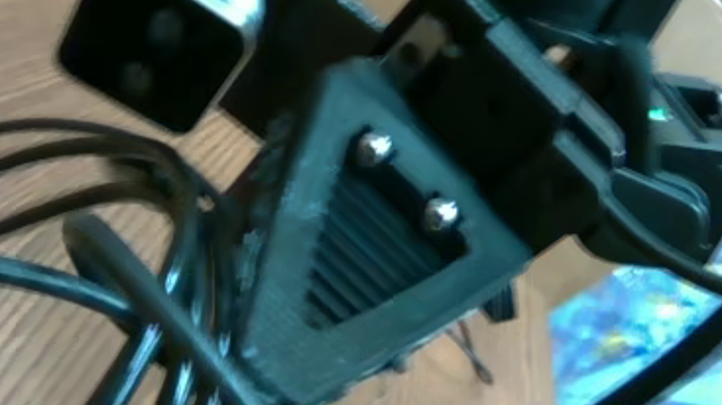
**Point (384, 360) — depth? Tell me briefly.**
About 4.7 inches.

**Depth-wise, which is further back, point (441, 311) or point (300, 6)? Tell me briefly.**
Point (300, 6), it's more distant.

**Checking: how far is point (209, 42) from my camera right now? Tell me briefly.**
6.3 inches, roughly.

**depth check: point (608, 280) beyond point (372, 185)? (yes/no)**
Yes

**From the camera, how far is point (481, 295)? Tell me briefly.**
The camera is 5.6 inches from point (481, 295).

